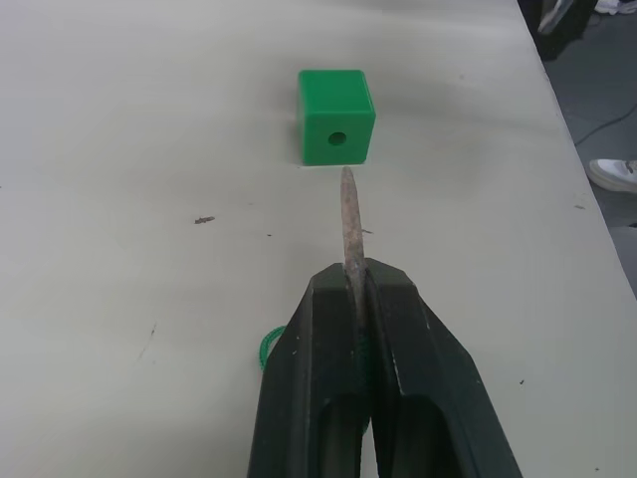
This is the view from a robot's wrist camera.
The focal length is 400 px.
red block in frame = N
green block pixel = (337,117)
